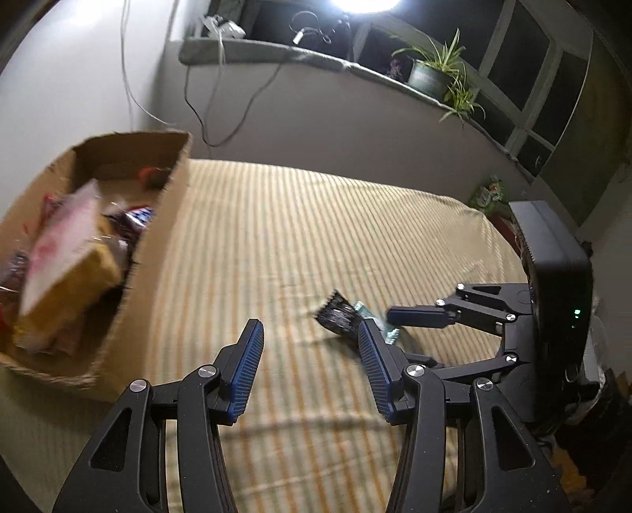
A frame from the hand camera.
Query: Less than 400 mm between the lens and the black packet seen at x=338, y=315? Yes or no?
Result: Yes
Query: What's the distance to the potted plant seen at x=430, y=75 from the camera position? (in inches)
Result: That's 21 in.
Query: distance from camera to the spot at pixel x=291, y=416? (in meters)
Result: About 0.13 m.
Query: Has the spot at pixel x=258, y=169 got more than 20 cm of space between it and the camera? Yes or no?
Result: Yes
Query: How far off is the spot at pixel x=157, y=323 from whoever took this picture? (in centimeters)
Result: Looks like 14 cm.
